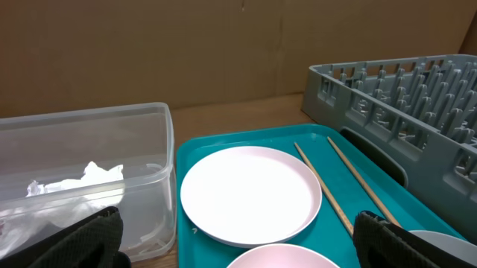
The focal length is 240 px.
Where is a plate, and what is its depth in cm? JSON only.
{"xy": [250, 190], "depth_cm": 34.4}
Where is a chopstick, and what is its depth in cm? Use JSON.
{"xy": [376, 200], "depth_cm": 32.2}
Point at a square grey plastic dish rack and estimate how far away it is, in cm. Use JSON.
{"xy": [398, 123], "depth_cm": 34.6}
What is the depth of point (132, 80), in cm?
54.6
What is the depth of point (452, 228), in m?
0.272
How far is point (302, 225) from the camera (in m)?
0.280
